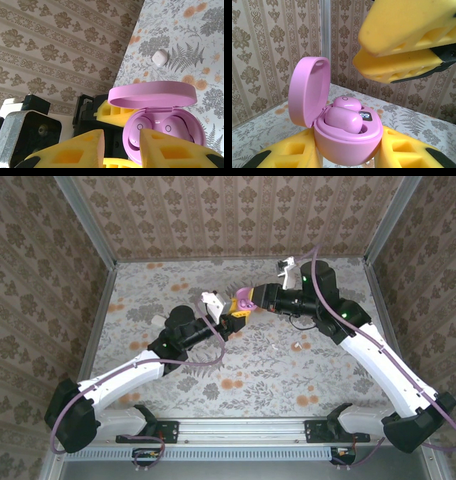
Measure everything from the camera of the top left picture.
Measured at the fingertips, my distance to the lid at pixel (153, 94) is 2.9 centimeters.
